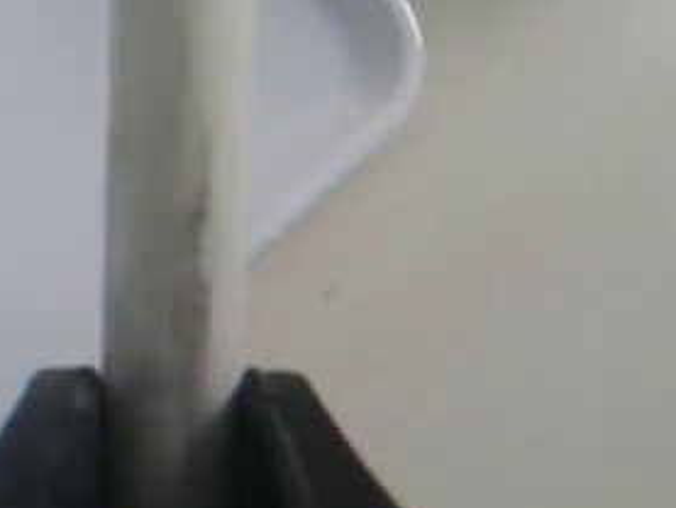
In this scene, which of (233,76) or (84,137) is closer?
(233,76)

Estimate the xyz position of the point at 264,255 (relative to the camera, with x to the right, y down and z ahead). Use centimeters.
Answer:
(-2.0, 0.0, 33.0)

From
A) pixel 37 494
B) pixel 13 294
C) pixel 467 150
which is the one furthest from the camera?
pixel 467 150

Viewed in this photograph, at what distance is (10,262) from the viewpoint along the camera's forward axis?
30.5 cm

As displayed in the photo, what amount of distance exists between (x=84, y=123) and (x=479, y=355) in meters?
0.128

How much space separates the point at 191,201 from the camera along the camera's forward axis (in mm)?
105

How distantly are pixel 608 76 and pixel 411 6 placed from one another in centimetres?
6.5

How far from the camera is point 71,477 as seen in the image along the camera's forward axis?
9.3 cm

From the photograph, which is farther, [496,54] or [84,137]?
[496,54]

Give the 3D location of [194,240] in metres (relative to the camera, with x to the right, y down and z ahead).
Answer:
(-0.013, -0.001, 0.105)

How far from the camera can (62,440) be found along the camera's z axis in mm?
98

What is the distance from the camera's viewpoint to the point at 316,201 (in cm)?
33.2

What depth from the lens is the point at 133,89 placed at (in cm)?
10.5

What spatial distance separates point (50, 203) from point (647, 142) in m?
0.180

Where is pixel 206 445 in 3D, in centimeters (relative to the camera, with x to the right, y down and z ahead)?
(-1.2, 1.7, 10.7)

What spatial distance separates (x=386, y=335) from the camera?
340 mm

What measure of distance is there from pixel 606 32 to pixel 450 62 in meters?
0.052

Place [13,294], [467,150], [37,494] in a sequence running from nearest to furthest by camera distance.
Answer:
[37,494]
[13,294]
[467,150]

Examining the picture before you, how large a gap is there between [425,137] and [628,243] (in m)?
0.068

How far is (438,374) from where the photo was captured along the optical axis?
344 millimetres

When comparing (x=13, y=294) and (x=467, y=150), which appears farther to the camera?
(x=467, y=150)

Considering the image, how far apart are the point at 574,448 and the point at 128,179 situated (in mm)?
270

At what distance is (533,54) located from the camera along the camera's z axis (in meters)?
0.364
